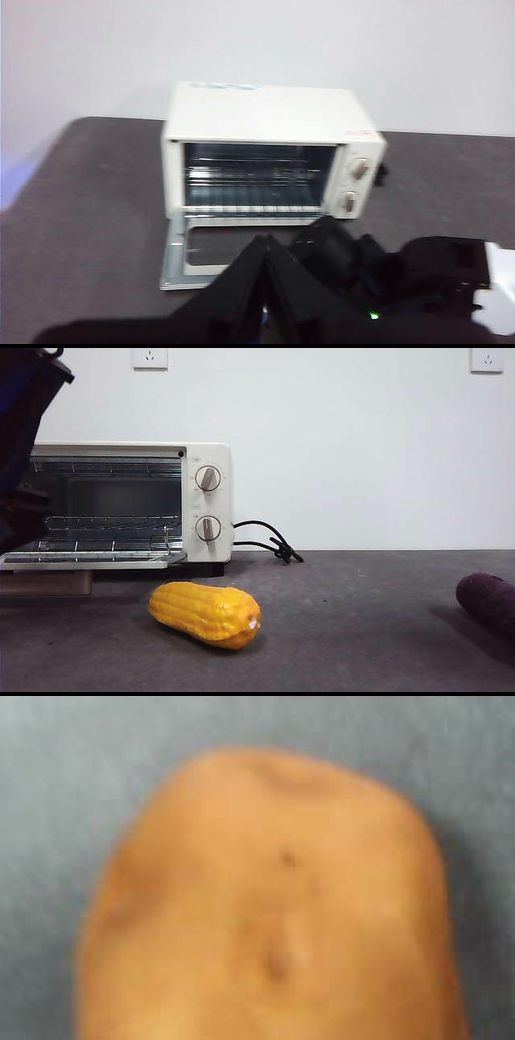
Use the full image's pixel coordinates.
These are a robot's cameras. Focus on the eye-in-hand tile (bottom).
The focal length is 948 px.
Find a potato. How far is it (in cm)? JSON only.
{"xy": [268, 1002], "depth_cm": 12.6}
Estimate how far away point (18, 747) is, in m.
0.200
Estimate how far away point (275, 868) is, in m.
0.132
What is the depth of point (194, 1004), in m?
0.128
